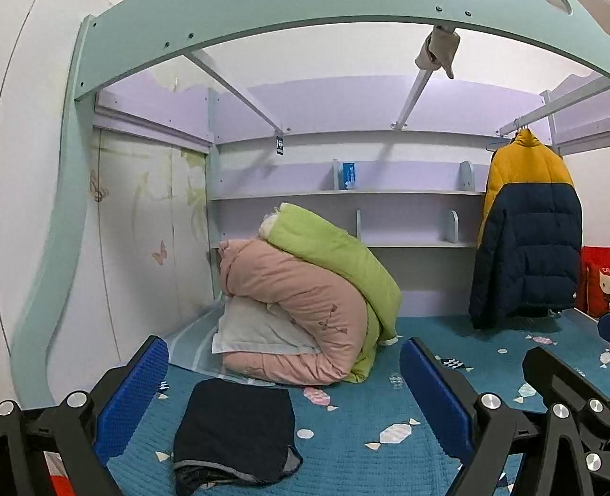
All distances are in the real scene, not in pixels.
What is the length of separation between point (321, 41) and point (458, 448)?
168.5cm

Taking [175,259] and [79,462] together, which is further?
[175,259]

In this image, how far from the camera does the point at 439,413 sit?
0.079 metres

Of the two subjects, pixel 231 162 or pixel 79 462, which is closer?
pixel 79 462

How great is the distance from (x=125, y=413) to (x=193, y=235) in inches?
52.65

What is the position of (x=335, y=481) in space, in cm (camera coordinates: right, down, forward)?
(7.7, 50.1, 48.1)

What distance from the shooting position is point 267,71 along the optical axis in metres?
1.353

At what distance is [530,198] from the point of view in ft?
3.015

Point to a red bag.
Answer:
(600, 279)

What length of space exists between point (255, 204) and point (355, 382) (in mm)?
969

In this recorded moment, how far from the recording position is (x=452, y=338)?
111.1 centimetres

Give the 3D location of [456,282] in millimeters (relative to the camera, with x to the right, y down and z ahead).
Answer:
(771, 167, 1327)

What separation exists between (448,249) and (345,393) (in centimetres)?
88.0

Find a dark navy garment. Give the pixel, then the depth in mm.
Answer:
(234, 429), 555 mm

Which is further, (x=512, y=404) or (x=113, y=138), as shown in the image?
(x=113, y=138)

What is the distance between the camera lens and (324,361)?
2.766 ft

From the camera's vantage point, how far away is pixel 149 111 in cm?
88.9

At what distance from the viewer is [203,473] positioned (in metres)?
0.421

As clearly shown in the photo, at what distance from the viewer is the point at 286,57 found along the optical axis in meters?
1.324
